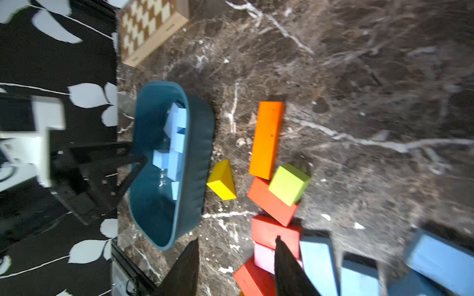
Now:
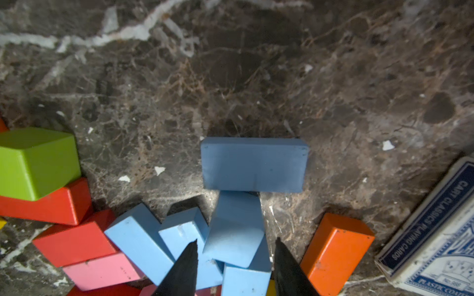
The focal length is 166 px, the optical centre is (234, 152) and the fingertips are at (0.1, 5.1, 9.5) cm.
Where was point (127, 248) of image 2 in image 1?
[307, 262]
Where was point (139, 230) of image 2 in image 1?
[327, 256]
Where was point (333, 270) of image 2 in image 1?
out of view
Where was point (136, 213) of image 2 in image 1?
[328, 244]
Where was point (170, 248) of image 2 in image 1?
[342, 285]
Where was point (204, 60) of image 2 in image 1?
[449, 180]
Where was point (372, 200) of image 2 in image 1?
out of view
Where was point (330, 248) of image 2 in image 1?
out of view
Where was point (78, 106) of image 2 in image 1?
[324, 165]
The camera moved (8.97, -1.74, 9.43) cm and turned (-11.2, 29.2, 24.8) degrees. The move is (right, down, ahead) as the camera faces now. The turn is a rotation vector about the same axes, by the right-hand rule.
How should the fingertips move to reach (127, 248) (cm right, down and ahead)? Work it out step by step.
Same point in image 1: (307, 262)
Lens distortion: small
With the camera's turn undone = (307, 262) rotated by (11.2, -29.2, -24.8) degrees = (243, 195)
Parallax in x = 243 - 127 = 116 px
Pixels from centre = 243 - 234 = 9 px
Depth = (focal length * move right - pixels from centre * move ahead) / parallax = (166 * 8.97 - 9 * 9.43) / 116 = (1489.02 - 84.87) / 116 = 1404.15 / 116 = 12.1 cm
Right of the camera ≈ -7.8 cm
Down from the camera ≈ 6.5 cm
Offset = (right, down, depth) - fingertips = (-7.8, 6.5, 12.1) - (0.1, 5.1, 9.5) = (-7.9, 1.4, 2.6) cm
Would the fingertips close on that exact spot? no
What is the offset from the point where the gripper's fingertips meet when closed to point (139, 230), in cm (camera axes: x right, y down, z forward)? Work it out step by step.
Same point in image 1: (327, 256)
Lens distortion: small
With the camera's turn undone = (327, 256) rotated by (11.2, -29.2, -24.8) degrees = (253, 182)
Parallax in x = 253 - 139 = 114 px
Pixels from centre = 253 - 234 = 19 px
Depth = (focal length * move right - pixels from centre * move ahead) / parallax = (166 * 8.97 - 19 * 9.43) / 114 = (1489.02 - 179.17) / 114 = 1309.85 / 114 = 11.5 cm
Right of the camera ≈ -6.6 cm
Down from the camera ≈ 5.0 cm
Offset = (right, down, depth) - fingertips = (-6.6, 5.0, 11.5) - (0.1, 5.1, 9.5) = (-6.7, -0.1, 2.0) cm
Would the fingertips close on that exact spot? no
